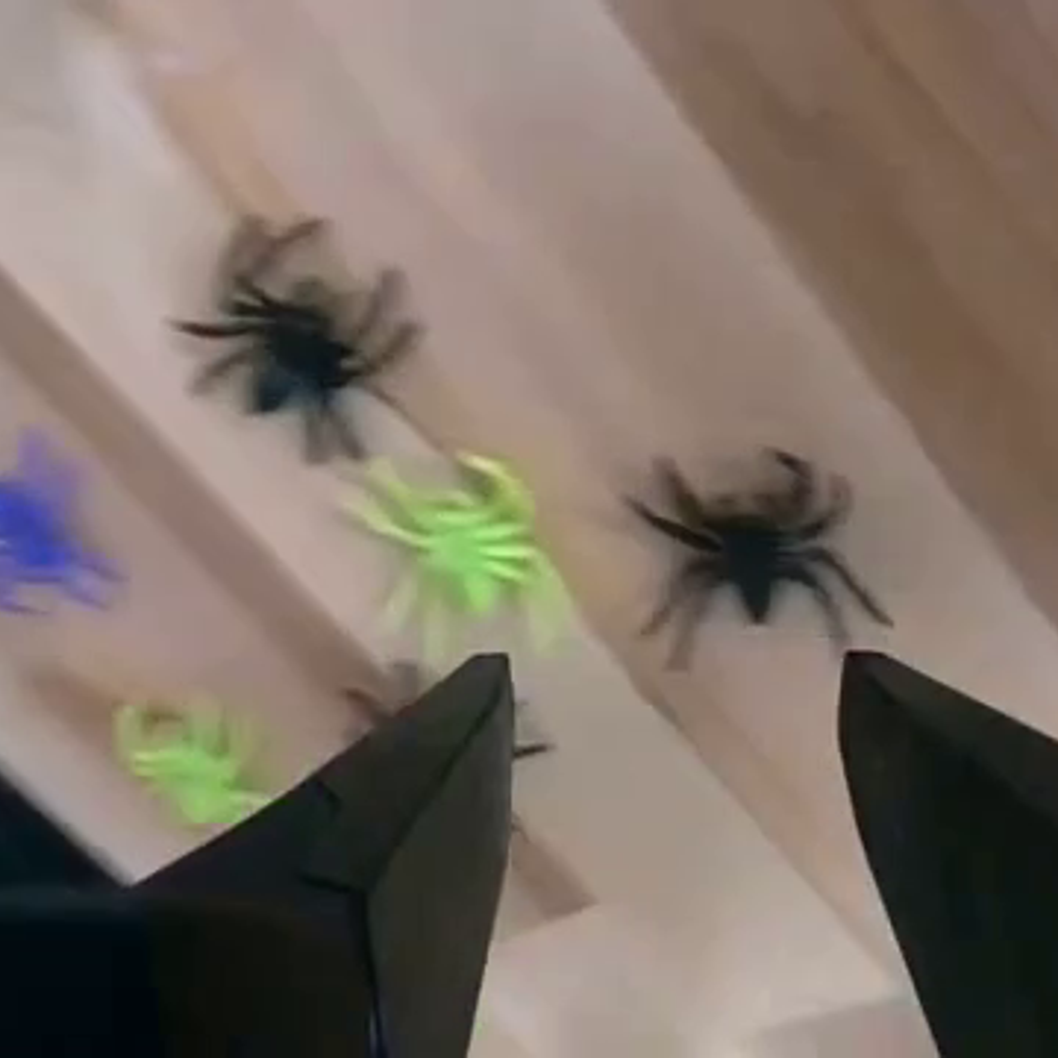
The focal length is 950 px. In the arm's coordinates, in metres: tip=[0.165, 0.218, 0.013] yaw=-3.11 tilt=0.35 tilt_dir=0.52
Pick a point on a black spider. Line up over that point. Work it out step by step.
Black spider: at (750, 542)
Where the gripper would land: (734, 585)
Offset right in the picture ≈ 0.002 m
Offset up in the picture ≈ 0.007 m
Picture right, in the arm's axes = (cos(yaw), sin(yaw)) = (cos(-3.11), sin(-3.11)) = (-1.000, -0.032)
Picture up, in the arm's axes = (-sin(yaw), cos(yaw)) = (0.032, -1.000)
Move = offset right × picture right + offset up × picture up = 0.002 × (-1.000, -0.032) + 0.007 × (0.032, -1.000) = (-0.002, -0.007) m
New position = tip + move = (0.165, 0.218) + (-0.002, -0.007) = (0.163, 0.211) m
Distance to move = √((-0.002)² + (-0.007)²) = 0.007 m
Lined up to begin with (within 0.02 m)? 0.007 < 0.02, so yes
